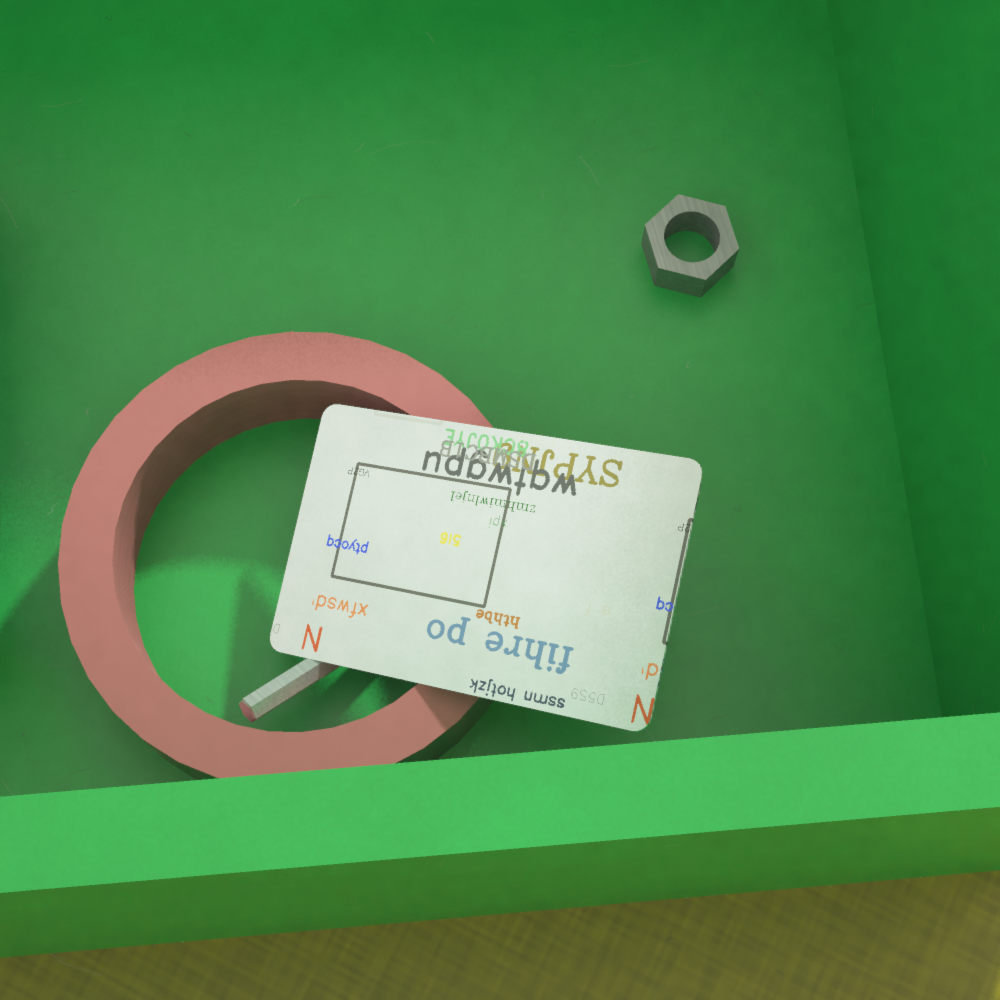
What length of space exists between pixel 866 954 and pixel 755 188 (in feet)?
0.58

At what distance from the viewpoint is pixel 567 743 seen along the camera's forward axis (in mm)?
382

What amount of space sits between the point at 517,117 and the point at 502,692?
5.89 inches

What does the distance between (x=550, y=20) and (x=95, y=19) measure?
0.11 m

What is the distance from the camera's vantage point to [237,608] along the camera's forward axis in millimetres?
390

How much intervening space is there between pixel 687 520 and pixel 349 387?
0.271 ft

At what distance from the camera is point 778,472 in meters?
0.40

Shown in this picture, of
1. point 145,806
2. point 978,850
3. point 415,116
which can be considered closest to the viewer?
point 145,806

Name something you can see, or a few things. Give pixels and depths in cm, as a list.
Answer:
- card (489, 562): 36.0 cm

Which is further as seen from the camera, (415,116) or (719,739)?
(415,116)

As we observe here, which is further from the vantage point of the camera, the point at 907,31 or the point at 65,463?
the point at 65,463

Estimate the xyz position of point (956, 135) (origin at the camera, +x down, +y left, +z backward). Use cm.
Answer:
(-7.0, -8.8, -34.2)

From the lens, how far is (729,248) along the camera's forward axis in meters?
0.41

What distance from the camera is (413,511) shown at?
0.37 metres

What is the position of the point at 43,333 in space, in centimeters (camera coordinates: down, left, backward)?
(-3.8, 10.5, -41.0)

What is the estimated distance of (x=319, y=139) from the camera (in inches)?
16.74

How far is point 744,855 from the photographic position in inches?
11.79

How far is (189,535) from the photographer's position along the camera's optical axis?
1.297 ft
